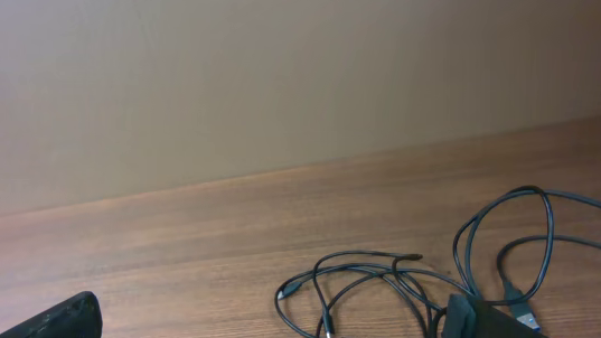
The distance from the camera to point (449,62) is 0.569m.
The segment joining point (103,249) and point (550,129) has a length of 0.703m.
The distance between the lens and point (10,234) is 0.593m.
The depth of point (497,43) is 0.558m.
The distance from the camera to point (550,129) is 0.595m.
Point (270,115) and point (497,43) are 0.359m apart.
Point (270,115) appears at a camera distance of 0.600m.
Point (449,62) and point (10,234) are 0.780m apart.
